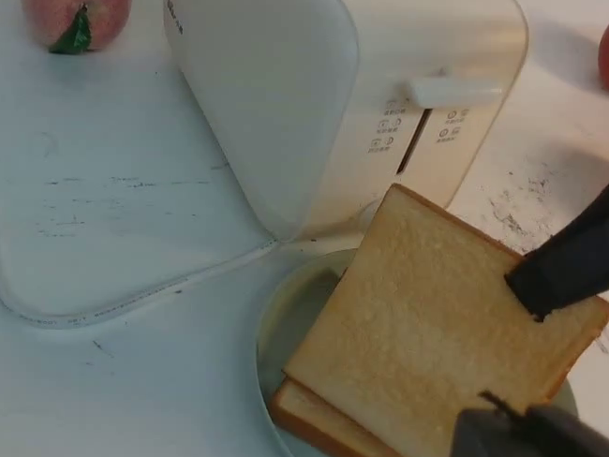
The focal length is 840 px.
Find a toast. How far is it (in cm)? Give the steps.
Location: (423, 336)
Opposite edges: (387, 444), (503, 246)
Span in pixels = √((503 − 387)² + (444 − 246)²) = 229 px
True span ≈ 11.3 cm
Distance from the camera = focal length × true span / span in pixels = 840 × 11.3 / 229 = 41.4 cm
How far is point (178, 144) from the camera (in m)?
0.57
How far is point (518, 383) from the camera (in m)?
0.40
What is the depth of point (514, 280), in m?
0.39
